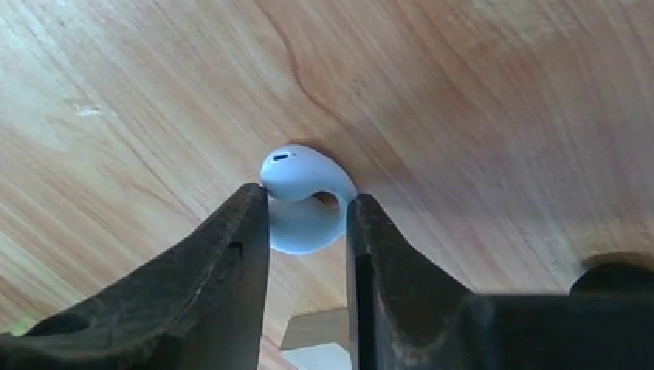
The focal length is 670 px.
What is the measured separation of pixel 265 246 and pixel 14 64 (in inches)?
2.94

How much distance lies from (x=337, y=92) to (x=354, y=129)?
1.0cm

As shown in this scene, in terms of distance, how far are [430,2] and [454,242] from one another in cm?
6.6

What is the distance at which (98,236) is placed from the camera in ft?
0.684

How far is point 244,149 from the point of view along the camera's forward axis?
156 millimetres

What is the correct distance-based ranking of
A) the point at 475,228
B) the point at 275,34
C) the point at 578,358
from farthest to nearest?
1. the point at 475,228
2. the point at 275,34
3. the point at 578,358

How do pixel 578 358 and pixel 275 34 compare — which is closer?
pixel 578 358

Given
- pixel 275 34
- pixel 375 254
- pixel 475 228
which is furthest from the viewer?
pixel 475 228

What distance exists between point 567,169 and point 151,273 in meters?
0.082

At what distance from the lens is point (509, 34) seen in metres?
0.112

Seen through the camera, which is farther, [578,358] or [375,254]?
[375,254]

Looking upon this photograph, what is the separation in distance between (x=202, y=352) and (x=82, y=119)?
9.8 centimetres

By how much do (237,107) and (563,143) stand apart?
6.8cm

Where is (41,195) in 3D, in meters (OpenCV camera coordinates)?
(-0.086, 0.003, 0.201)

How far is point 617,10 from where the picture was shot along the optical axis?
0.103 meters

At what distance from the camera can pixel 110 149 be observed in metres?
0.172

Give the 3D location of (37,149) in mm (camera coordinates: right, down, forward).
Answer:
(-79, -10, 182)

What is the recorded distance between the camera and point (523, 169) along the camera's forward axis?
135mm

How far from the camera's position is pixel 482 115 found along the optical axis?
0.127 metres

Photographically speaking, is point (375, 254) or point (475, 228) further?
point (475, 228)

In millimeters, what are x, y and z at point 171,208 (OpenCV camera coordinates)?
(-43, 6, 185)

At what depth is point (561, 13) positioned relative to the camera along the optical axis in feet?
0.347

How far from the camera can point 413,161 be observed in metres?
0.142
